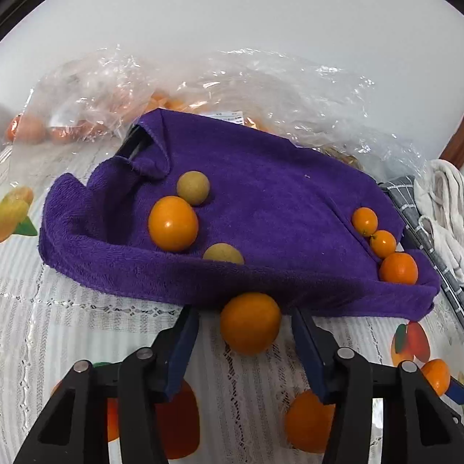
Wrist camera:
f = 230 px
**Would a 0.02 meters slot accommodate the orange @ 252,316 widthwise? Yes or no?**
No.

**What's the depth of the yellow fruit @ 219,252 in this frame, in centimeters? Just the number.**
12.8

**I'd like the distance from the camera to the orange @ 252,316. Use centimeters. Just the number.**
10.7

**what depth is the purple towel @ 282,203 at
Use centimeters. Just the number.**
21.8

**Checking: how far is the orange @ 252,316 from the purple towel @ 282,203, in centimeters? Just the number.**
14.1

